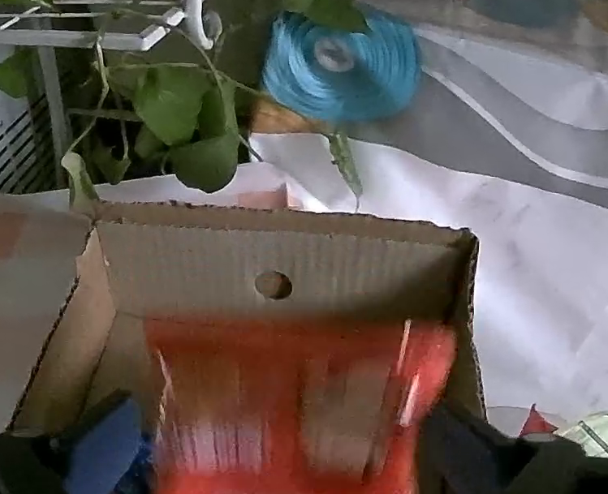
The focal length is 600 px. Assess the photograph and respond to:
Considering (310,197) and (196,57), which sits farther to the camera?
(310,197)

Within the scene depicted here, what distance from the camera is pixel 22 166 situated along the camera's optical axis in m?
0.662

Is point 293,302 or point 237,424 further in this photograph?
point 293,302

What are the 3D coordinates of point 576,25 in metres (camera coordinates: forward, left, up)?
(0.410, -0.211, 0.172)

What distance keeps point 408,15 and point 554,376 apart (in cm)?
36.2

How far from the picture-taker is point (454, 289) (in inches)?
11.93

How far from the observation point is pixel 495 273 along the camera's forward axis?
0.483 m

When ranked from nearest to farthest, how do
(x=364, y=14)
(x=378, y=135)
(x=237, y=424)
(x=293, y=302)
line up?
(x=237, y=424), (x=293, y=302), (x=364, y=14), (x=378, y=135)

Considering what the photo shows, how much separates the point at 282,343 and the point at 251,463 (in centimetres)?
2.8

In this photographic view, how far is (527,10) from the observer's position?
1.374 feet

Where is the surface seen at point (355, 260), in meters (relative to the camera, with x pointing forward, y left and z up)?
(0.298, -0.025, -0.007)

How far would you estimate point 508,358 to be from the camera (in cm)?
53.5

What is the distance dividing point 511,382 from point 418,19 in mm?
354

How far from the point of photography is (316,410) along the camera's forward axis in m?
0.123

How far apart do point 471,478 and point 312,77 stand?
349 mm

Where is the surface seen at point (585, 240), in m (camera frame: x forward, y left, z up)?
(0.434, -0.220, 0.006)

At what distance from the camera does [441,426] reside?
119 millimetres

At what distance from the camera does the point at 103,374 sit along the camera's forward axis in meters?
0.308

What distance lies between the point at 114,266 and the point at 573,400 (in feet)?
1.528

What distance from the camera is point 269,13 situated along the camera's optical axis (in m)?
0.387

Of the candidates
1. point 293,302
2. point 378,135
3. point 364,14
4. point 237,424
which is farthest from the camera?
point 378,135

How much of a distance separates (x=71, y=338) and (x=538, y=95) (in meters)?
0.319
